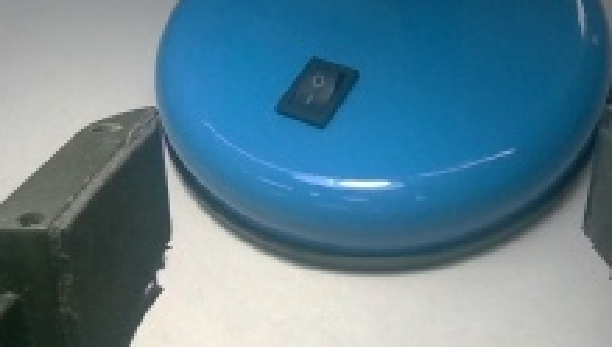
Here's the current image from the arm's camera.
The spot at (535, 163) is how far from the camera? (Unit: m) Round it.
about 0.15 m

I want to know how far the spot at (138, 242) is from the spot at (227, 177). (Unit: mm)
about 74 mm

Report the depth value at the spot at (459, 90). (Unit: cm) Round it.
about 16 cm

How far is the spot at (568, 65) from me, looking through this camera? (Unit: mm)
about 160 mm

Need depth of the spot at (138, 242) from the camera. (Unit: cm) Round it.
about 9 cm

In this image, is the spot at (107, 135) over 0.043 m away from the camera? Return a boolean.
true

